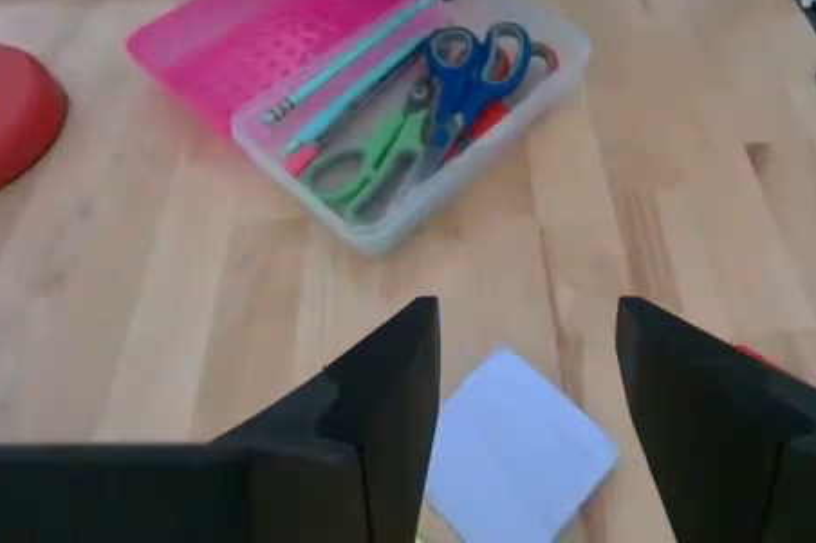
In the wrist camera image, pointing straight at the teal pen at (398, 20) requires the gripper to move up.
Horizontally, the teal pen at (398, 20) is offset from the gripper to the left.
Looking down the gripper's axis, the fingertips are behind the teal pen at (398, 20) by thirty-four centimetres.
